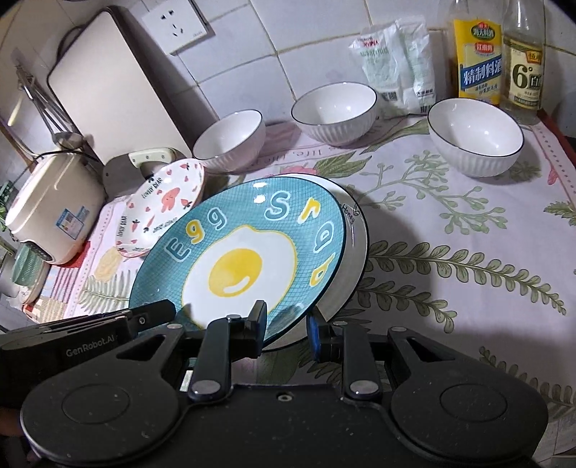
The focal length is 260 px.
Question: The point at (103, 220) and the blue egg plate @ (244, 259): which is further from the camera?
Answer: Ranking the point at (103, 220) and the blue egg plate @ (244, 259) by depth, the farther comes out as the point at (103, 220).

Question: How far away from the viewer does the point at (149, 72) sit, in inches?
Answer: The camera is separated from the point at (149, 72) by 13.2 inches.

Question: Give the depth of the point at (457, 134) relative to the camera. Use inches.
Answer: In camera coordinates, the point at (457, 134) has a depth of 10.2 inches.

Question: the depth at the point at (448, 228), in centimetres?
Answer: From where the picture was taken, the point at (448, 228) is about 23.0 centimetres away.

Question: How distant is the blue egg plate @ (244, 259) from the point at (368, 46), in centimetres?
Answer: The Euclidean distance from the point at (368, 46) to the blue egg plate @ (244, 259) measures 31.2 centimetres.

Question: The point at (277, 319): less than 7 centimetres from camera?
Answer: No.

